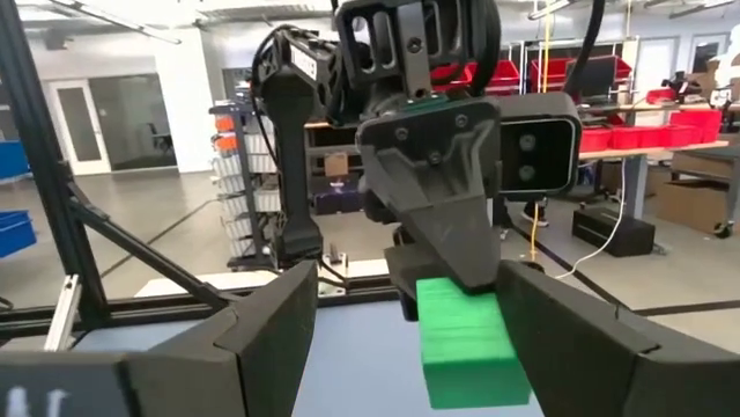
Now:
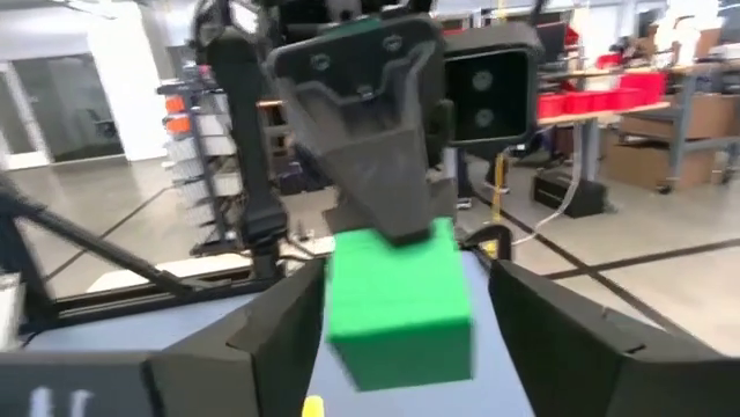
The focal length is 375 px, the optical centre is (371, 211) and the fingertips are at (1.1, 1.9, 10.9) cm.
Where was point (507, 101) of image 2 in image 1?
[549, 160]
